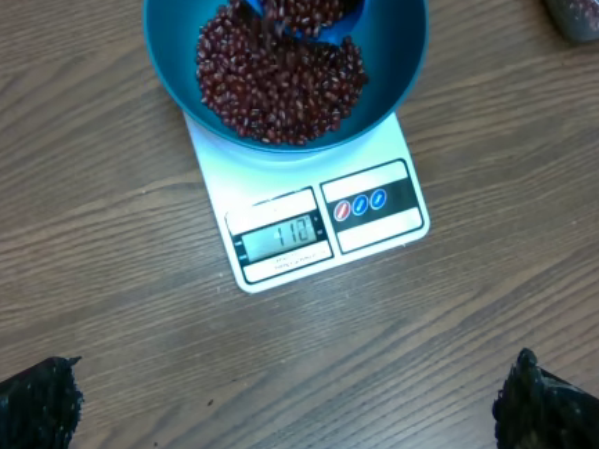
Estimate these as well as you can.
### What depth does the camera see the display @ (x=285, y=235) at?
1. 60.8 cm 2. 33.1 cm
2

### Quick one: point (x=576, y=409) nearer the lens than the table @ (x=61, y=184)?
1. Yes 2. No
1

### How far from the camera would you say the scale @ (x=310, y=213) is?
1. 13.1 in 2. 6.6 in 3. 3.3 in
1

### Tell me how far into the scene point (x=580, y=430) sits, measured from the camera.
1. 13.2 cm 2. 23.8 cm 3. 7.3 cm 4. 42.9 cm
3

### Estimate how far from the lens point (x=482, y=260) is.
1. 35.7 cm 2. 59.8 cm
1

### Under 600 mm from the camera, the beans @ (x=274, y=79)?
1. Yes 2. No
1

